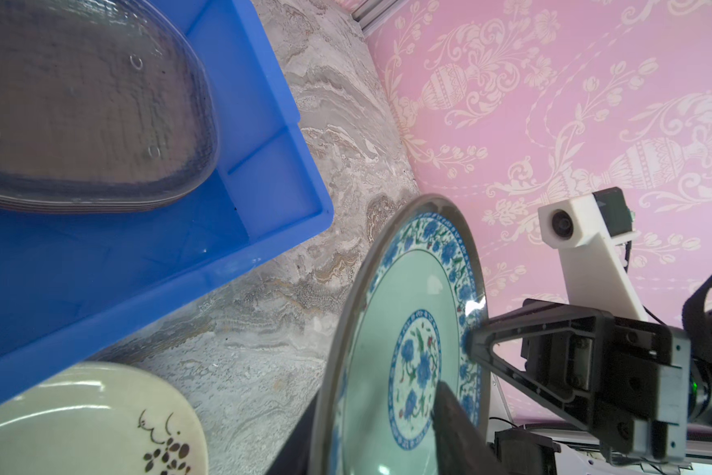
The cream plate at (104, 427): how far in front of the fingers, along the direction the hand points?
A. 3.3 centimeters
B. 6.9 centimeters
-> A. 3.3 centimeters
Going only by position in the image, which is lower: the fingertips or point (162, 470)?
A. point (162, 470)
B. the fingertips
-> A. point (162, 470)
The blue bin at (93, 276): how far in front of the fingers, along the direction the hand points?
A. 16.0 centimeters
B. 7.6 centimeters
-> B. 7.6 centimeters
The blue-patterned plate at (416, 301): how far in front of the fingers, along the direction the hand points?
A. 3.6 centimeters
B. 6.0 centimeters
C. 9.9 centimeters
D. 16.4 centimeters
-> A. 3.6 centimeters
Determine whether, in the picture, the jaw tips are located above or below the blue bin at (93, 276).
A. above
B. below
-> B. below
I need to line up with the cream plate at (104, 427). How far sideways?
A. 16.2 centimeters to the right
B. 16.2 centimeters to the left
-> B. 16.2 centimeters to the left
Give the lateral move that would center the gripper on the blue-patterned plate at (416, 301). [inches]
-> 0.6 inches to the right
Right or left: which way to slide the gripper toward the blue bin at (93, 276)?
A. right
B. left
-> B. left
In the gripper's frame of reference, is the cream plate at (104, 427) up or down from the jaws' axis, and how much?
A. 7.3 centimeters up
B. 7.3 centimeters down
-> B. 7.3 centimeters down
